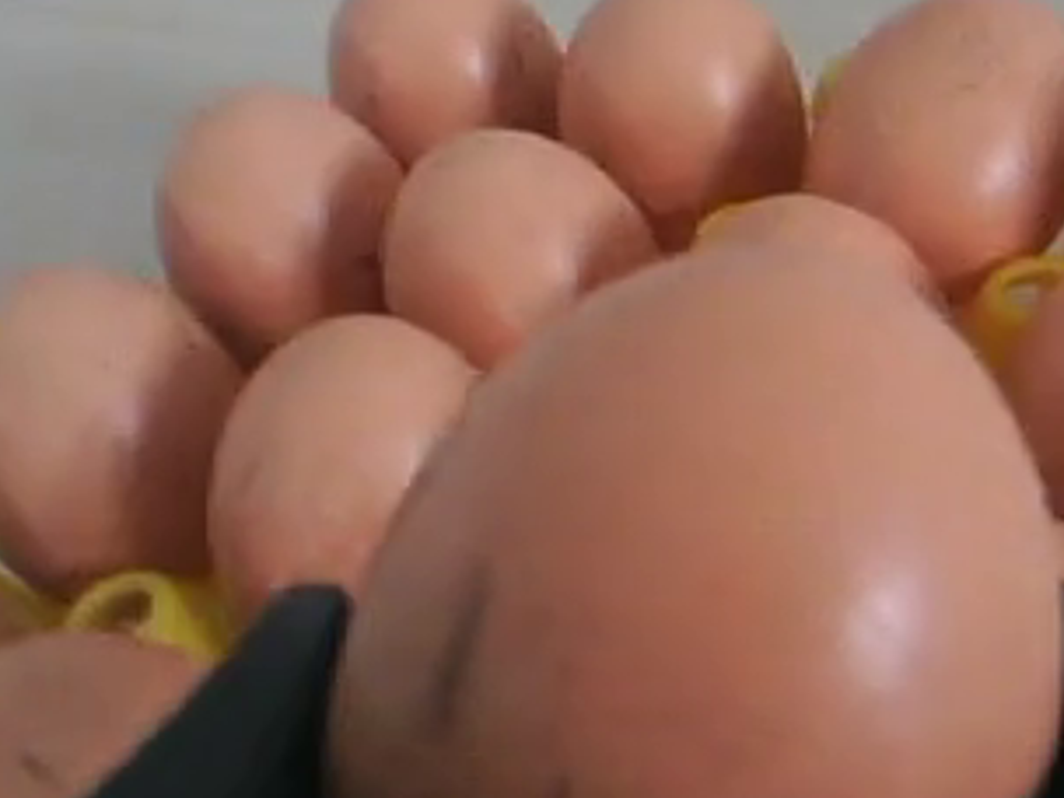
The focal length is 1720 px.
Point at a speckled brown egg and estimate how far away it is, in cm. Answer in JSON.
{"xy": [85, 390], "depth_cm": 24.4}
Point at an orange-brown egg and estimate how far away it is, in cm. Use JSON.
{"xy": [505, 229], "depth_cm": 24.8}
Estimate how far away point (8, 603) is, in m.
0.237
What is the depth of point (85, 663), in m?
0.199
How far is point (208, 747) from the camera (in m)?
0.094
